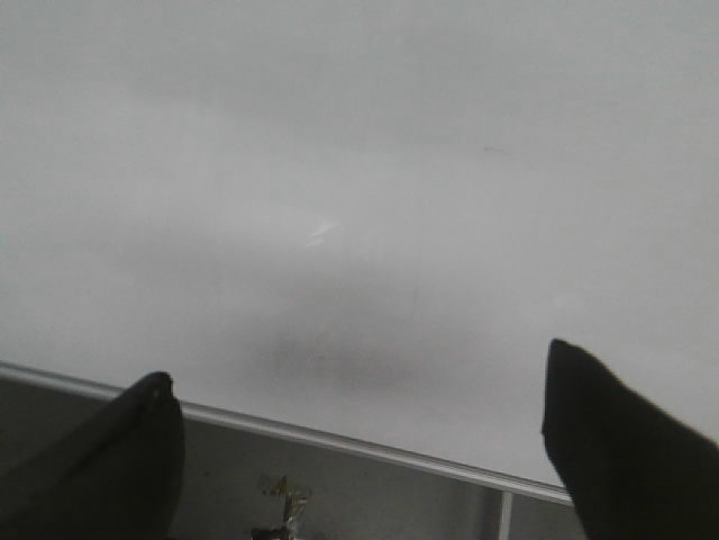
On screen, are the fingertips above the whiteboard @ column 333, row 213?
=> No.
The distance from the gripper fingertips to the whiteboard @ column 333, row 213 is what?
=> About 18.9 cm straight-line.
